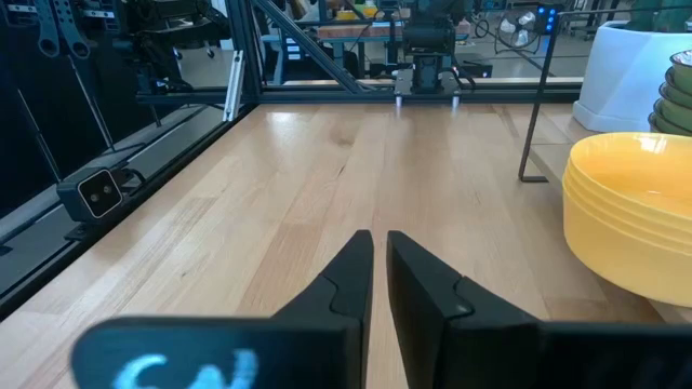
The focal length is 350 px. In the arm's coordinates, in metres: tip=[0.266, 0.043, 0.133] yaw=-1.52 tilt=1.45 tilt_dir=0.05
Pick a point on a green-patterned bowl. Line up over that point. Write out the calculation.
Green-patterned bowl: at (664, 124)
Going straight down, the gripper lands: below the picture
Offset right in the picture ≈ 0.266 m
Offset up in the picture ≈ 0.205 m
Picture right, in the arm's axes = (cos(yaw), sin(yaw)) = (cos(-1.52), sin(-1.52)) = (0.051, -0.999)
Picture up, in the arm's axes = (-sin(yaw), cos(yaw)) = (0.999, 0.051)
Move = offset right * picture right + offset up * picture up = 0.266 * (0.051, -0.999) + 0.205 * (0.999, 0.051) = (0.218, -0.255) m
Goal = tip + move = (0.266, 0.043) + (0.218, -0.255) = (0.484, -0.212) m
Distance to move = sqrt(0.218^2 + (-0.255)^2) = 0.335 m
Lined up to begin with (within 0.02 m)? 0.335 >= 0.02, so no
